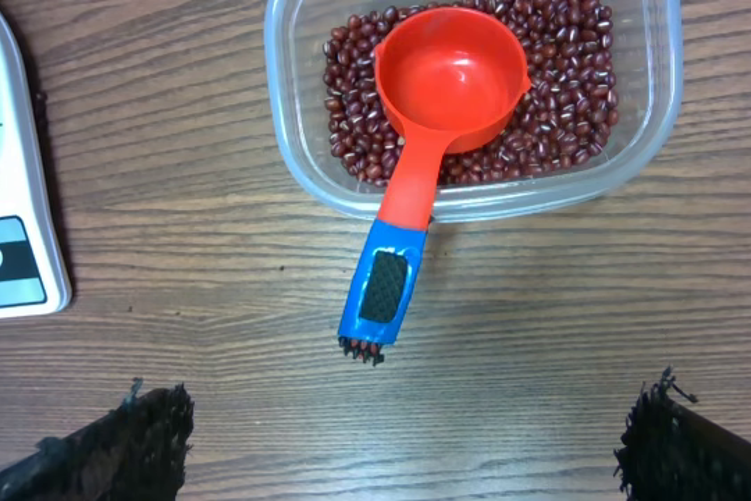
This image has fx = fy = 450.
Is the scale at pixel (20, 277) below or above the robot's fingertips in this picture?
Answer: Above.
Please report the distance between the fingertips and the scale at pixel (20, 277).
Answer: 11.9 in.
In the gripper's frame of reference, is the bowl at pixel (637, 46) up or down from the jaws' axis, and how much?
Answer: 2.8 in up.
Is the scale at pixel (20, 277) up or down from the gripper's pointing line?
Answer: Down.
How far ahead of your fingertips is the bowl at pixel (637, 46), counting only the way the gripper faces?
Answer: 4.9 in.
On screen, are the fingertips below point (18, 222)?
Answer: Yes.
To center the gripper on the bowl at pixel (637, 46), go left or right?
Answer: Right.
